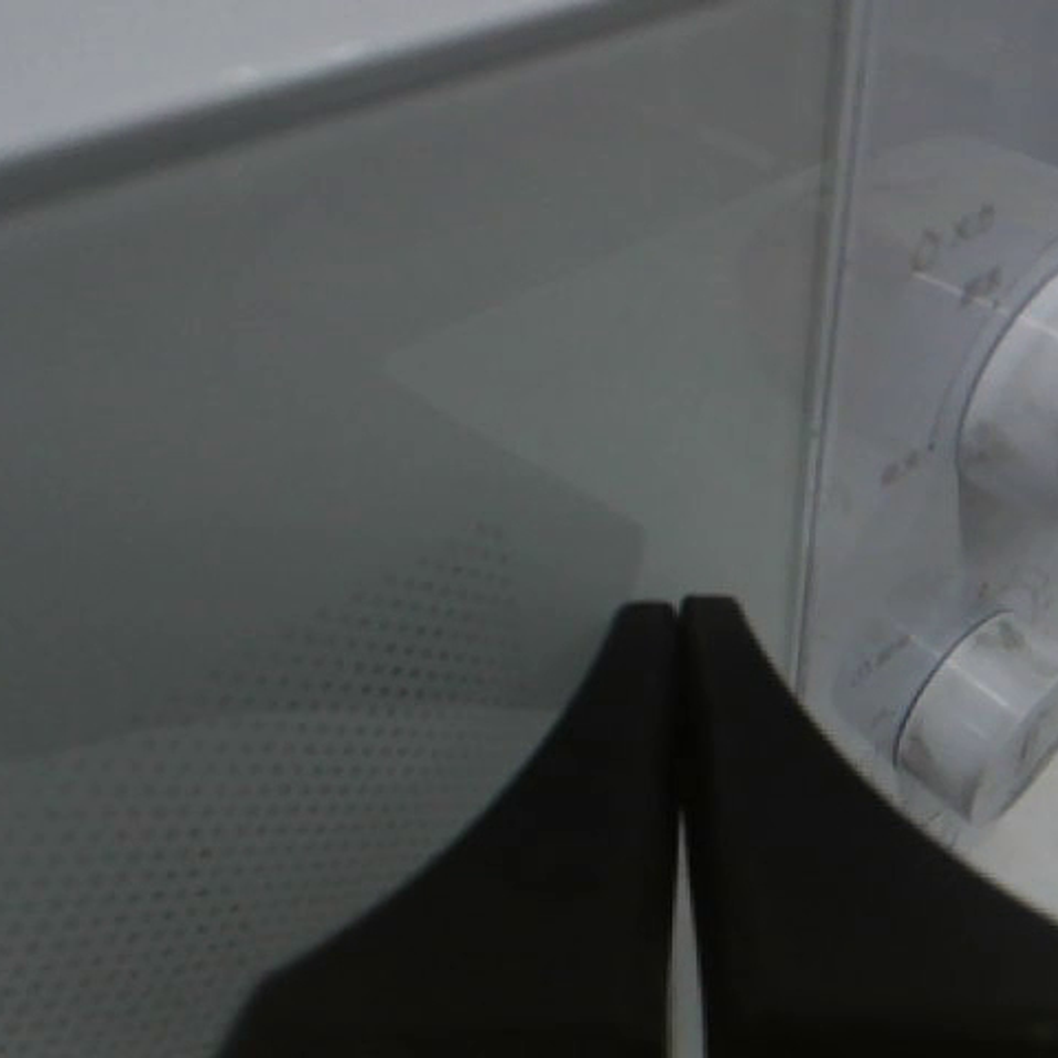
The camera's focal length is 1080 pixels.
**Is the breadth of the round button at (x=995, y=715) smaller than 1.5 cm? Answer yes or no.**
no

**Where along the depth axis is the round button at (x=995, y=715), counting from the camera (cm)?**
19 cm

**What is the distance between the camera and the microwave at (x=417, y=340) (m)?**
0.09 m

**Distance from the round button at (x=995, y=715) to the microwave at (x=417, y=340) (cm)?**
14 cm

